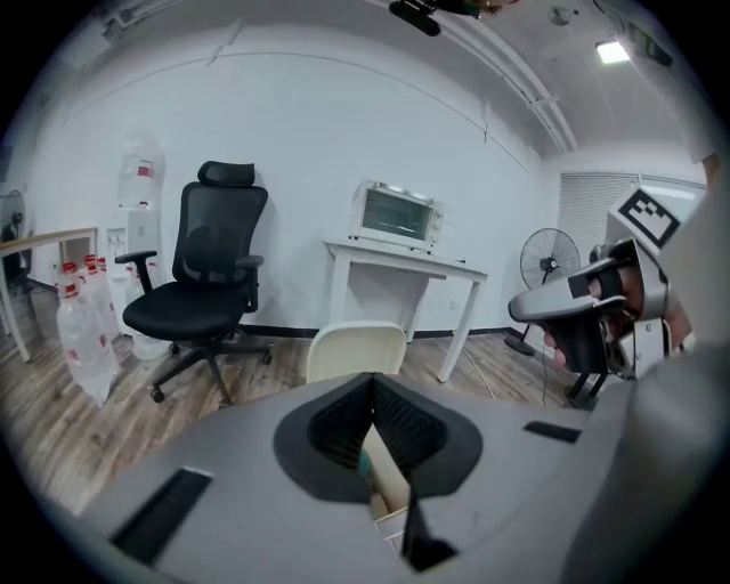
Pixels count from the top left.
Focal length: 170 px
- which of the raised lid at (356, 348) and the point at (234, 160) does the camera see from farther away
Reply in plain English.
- Comparing the raised lid at (356, 348) with the point at (234, 160), the object at greater depth is the point at (234, 160).
